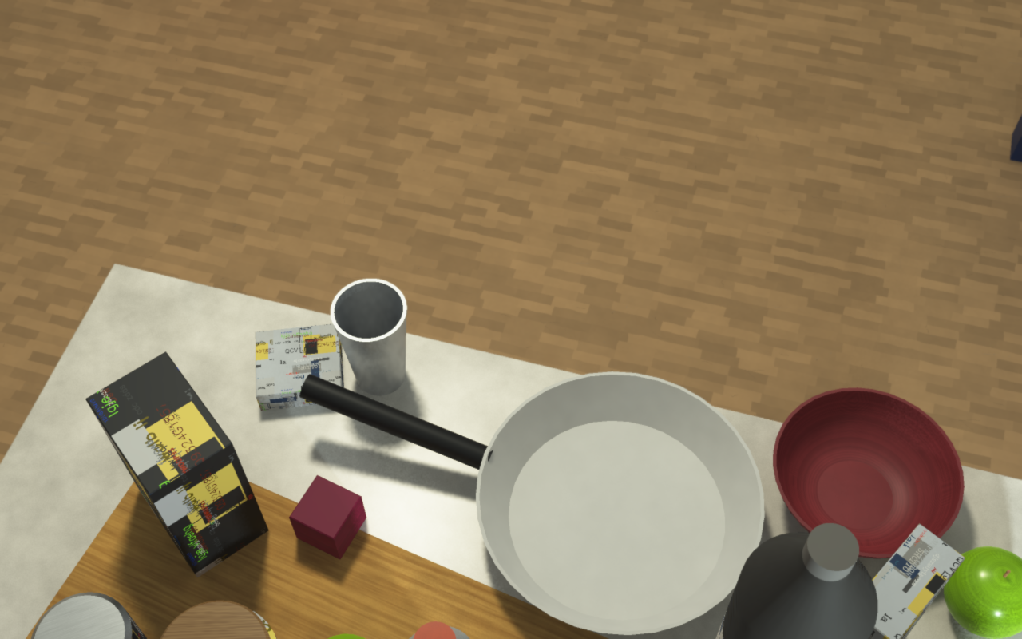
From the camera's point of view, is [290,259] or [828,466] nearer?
[828,466]

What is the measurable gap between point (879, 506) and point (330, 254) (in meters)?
1.43

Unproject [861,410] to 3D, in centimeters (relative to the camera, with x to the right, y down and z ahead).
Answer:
(30.8, 8.0, 109.4)

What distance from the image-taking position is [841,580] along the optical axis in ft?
2.41

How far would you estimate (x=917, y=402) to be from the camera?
6.967ft

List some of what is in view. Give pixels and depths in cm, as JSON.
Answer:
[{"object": "block", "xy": [328, 517], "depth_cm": 103.0}, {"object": "pan", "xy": [602, 496], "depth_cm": 108.2}]

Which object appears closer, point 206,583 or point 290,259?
point 206,583

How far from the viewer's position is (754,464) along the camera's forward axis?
1.05 m

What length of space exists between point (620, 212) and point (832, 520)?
4.416ft

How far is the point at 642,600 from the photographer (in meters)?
1.03

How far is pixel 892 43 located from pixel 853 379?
2.746 ft

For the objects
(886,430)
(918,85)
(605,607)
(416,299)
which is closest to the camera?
(605,607)

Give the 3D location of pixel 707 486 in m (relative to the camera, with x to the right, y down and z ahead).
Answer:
(0.172, 0.145, 1.087)

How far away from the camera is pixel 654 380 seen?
3.606ft

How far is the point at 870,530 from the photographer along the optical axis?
1.06m

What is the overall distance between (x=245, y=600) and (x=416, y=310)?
1229mm

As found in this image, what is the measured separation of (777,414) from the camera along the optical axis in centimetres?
211.3

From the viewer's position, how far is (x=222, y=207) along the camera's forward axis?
237.5 centimetres
